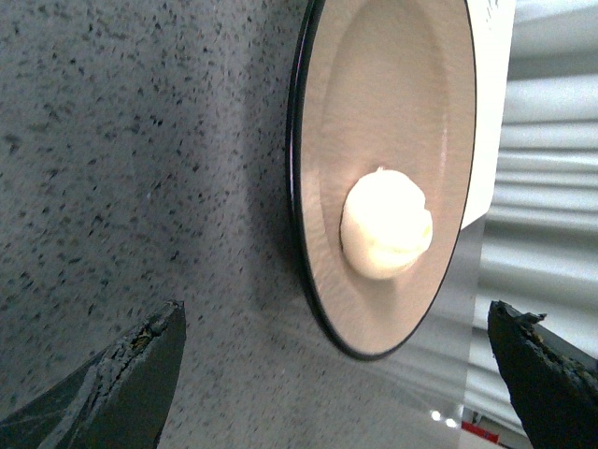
> Along the approach direction, how far must the gripper still advance to reach the creamy-white bun? I need it in cm. Digits only.
8.1
> Compared with the jaws, is the creamy-white bun on the left or the right?
right
> Q: fingertip offset to the tan-brown plate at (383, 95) in gripper frame? I need it in cm. Digits only. Positive means right and up and forward.
(+4.0, +2.9, +14.9)
